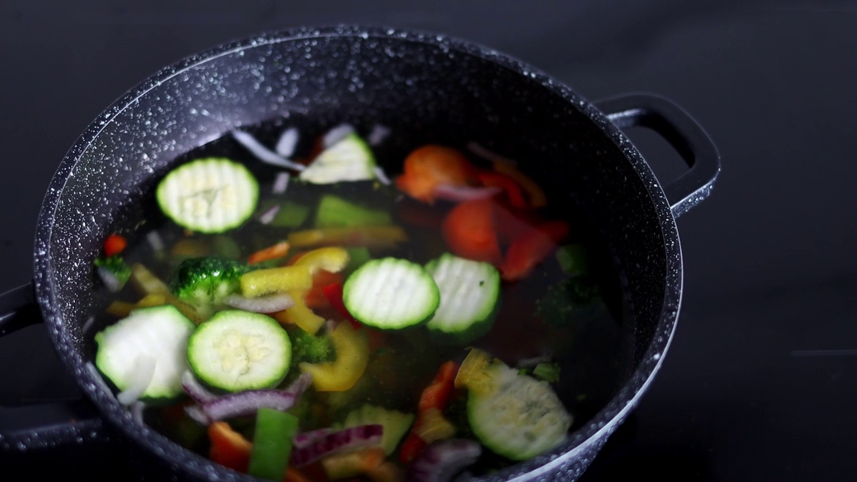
Question: Quick one: is the green vegetable at [239, 351] under 2 centimetres wide?
Answer: Nope.

Question: For a two-finger grasp, how wide is the cucumber slice at [517, 415], in centimetres? Round it. Digits only.
Answer: 4

Question: What distance separates the broccoli floret at [207, 280] from the camera, in centimetres? Round it. Digits only.
Answer: 53

